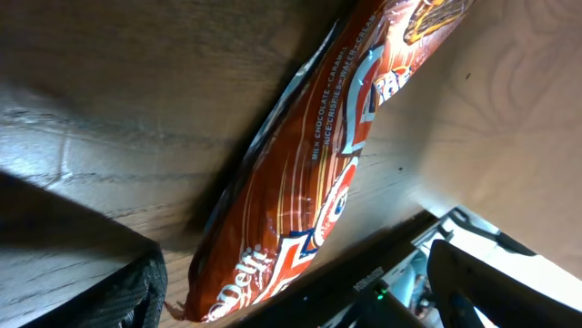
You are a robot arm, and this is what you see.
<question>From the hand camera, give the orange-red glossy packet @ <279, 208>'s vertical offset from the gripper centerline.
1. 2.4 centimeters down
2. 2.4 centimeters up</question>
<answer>2</answer>
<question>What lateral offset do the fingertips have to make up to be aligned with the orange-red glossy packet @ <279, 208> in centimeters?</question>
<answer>0.2 centimeters left</answer>
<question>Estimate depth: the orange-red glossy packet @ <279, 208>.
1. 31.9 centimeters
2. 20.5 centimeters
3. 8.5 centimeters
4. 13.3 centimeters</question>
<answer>3</answer>
